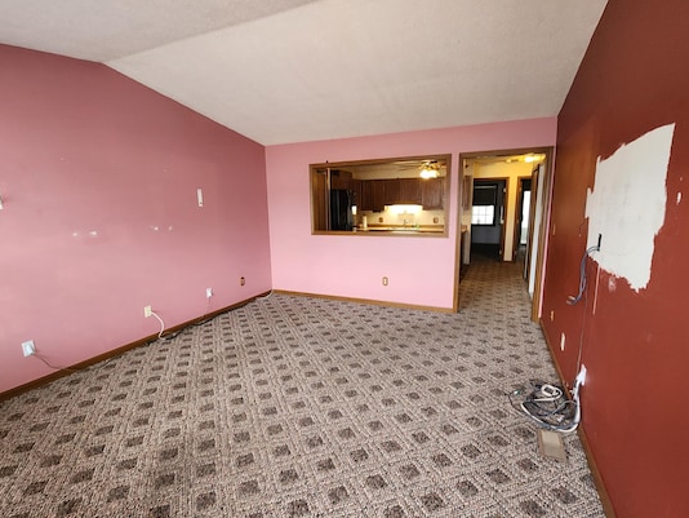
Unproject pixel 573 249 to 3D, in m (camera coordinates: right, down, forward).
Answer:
(1.71, -0.06, 2.42)

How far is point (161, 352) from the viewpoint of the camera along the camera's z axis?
332 cm

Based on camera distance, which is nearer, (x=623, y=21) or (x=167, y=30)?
(x=623, y=21)

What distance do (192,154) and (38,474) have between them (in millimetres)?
3238

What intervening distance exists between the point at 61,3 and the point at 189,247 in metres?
2.39

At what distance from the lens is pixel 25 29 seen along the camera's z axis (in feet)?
7.45

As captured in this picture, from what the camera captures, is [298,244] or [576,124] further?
[298,244]

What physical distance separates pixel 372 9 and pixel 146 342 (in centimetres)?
366

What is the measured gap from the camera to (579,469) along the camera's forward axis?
5.64 feet

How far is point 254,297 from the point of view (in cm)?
513

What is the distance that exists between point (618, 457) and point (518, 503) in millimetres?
496

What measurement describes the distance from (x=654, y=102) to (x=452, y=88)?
2.10 meters

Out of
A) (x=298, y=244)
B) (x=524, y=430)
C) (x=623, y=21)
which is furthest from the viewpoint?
(x=298, y=244)

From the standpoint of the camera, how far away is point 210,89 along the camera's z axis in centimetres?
339

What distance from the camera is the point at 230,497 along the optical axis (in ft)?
5.32

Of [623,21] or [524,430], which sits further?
[524,430]

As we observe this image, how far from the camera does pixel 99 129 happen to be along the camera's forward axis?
120 inches

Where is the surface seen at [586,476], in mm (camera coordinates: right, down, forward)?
(1274, 1143, 1676)

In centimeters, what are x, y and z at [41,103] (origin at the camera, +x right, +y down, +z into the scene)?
(-239, -122, 265)

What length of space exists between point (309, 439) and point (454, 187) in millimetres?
3279

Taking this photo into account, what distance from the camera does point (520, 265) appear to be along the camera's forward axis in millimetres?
7224

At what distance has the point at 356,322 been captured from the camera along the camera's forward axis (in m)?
4.07

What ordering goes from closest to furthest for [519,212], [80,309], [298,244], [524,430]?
[524,430] < [80,309] < [298,244] < [519,212]
